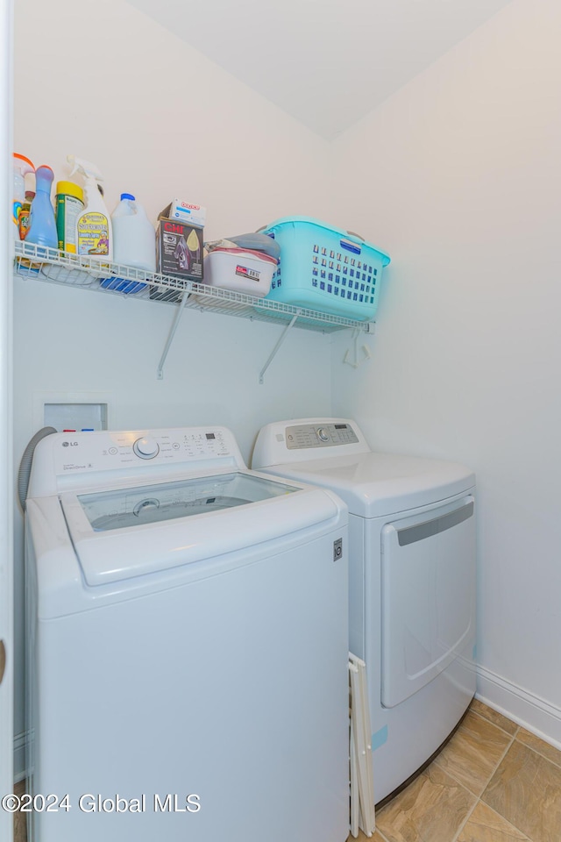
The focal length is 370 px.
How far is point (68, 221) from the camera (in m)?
1.15
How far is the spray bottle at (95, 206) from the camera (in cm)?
114.9
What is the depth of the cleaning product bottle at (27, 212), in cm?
110.4
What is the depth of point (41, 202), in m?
1.10
